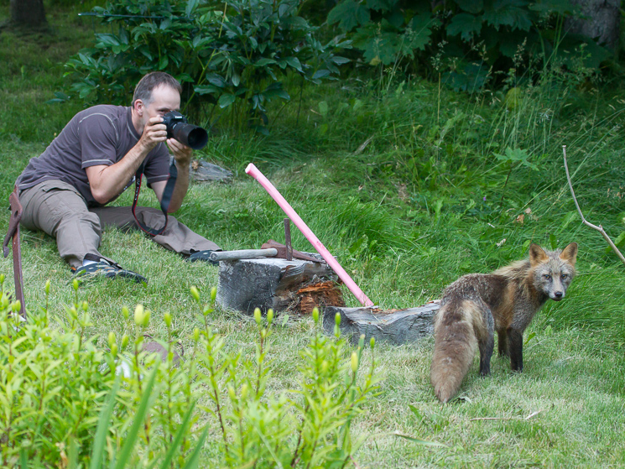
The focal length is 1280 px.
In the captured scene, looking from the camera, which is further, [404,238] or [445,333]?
[404,238]

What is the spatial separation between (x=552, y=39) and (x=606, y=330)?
8315 mm

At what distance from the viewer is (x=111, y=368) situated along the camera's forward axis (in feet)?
11.7

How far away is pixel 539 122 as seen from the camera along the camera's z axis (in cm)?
1427

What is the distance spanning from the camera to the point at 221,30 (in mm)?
13809

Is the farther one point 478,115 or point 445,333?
point 478,115

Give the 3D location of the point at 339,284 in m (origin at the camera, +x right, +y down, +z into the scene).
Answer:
(0.18, 0.34, 8.80)

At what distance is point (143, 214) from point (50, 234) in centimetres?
103

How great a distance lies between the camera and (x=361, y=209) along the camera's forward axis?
11.3 metres

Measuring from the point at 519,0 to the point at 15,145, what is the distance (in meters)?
6.16

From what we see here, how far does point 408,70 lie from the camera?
17341 mm

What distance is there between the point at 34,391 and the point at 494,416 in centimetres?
302

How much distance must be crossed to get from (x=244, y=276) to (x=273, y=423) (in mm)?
4768

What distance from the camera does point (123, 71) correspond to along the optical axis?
45.8ft

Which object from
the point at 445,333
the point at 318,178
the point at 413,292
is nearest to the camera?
the point at 445,333

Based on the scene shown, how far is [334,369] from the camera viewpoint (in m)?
3.61

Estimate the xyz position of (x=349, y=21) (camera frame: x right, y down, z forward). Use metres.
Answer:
(0.44, -2.57, 15.41)

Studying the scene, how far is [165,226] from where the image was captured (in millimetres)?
10391

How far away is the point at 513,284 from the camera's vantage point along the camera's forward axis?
722cm

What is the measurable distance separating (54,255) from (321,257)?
2.13m

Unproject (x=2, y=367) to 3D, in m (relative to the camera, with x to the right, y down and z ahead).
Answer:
(-0.84, 0.36, 3.44)

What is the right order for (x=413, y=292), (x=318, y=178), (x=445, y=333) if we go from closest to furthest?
(x=445, y=333), (x=413, y=292), (x=318, y=178)

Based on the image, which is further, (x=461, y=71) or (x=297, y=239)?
(x=461, y=71)
